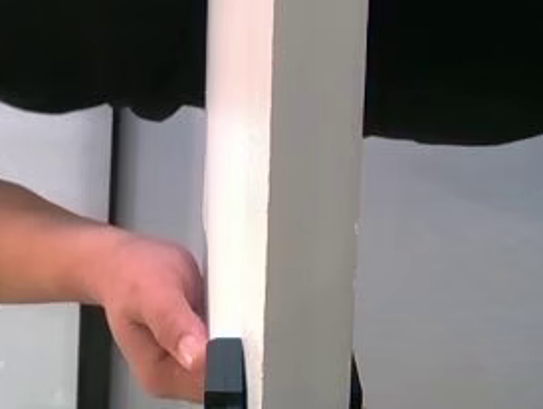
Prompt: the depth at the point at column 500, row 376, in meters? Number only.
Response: 1.39

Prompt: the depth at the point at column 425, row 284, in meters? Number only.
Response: 1.35

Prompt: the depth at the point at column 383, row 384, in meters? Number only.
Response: 1.37

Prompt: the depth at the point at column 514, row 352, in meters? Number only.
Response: 1.39

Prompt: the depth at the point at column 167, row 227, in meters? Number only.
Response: 1.29

